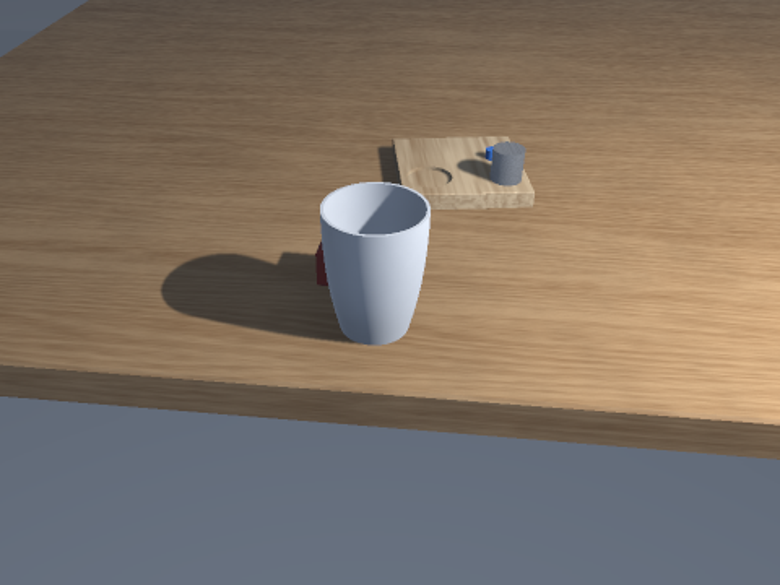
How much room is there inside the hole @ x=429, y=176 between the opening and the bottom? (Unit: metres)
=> Roughly 0.003 meters.
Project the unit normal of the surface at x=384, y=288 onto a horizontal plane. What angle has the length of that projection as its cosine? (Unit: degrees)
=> Roughly 5°.
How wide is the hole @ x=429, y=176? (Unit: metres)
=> Roughly 0.037 meters.
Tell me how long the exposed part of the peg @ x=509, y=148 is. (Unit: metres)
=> Roughly 0.026 meters.
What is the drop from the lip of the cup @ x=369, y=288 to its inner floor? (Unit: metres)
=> Roughly 0.080 meters.
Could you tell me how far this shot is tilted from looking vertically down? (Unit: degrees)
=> Roughly 54°.
